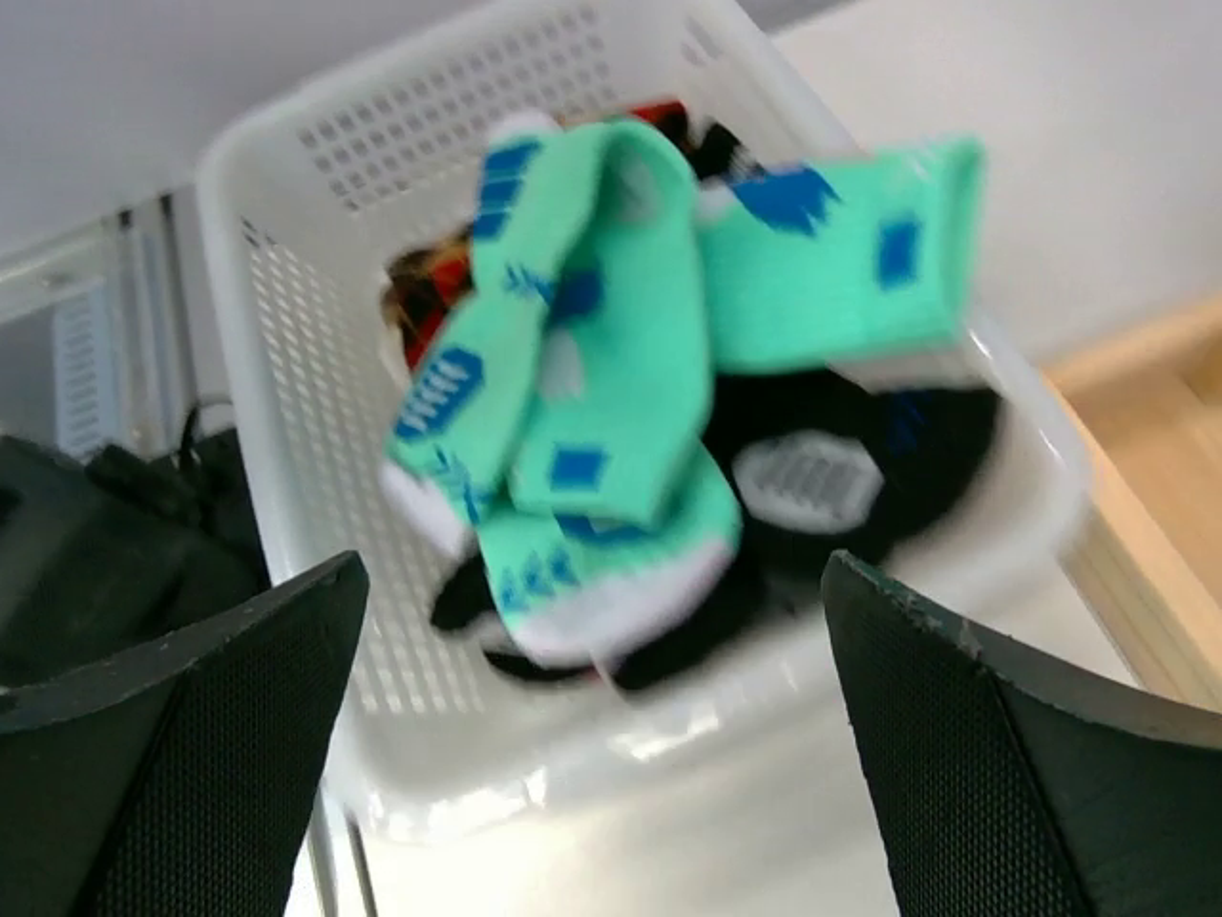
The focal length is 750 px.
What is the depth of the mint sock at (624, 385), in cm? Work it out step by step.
Physical size ≈ 13.5 cm
Edges: (591, 514), (683, 157)
Size in the image = sqrt((683 - 591)^2 + (514 - 157)^2) = 369 px
Distance = focal length * physical size / size in the image = 750 * 13.5 / 369 = 27.4 cm
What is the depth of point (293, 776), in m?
0.114
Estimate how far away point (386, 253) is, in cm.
43.0
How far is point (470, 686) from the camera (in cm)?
32.0
